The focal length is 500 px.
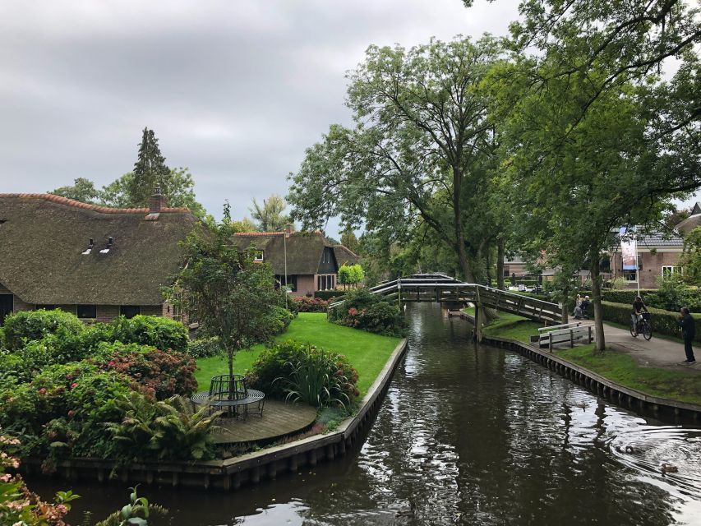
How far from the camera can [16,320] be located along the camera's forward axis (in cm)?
1716

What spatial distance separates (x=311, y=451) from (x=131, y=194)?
2100 inches

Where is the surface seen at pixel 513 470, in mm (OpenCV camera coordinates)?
(3577, 4562, 11086)

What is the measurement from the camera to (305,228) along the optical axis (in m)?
32.4

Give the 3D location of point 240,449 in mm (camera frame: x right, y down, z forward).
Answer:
(-2341, 3974, 10719)

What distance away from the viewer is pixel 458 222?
115 feet

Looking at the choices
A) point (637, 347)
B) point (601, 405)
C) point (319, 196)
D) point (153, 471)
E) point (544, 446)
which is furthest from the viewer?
point (319, 196)

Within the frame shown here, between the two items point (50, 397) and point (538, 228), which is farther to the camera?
point (538, 228)

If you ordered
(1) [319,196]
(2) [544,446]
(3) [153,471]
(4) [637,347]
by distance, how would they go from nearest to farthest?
(3) [153,471] → (2) [544,446] → (4) [637,347] → (1) [319,196]

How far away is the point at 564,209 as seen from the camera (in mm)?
17297

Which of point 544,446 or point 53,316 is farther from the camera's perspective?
point 53,316

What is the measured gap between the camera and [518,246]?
100 feet

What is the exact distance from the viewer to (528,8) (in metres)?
14.3

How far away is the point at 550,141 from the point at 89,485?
1618 cm

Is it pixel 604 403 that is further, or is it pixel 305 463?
pixel 604 403

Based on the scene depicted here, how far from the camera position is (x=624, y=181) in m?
13.9

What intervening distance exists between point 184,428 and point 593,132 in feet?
49.4

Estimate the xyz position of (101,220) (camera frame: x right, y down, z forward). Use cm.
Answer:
(-1374, -234, 2783)

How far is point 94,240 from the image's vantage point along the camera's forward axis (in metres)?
26.5

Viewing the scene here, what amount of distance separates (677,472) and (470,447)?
4.35 meters

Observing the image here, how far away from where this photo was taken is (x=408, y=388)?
19.3 meters

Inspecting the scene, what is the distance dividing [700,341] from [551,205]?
10.3 meters

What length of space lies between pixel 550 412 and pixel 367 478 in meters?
7.60
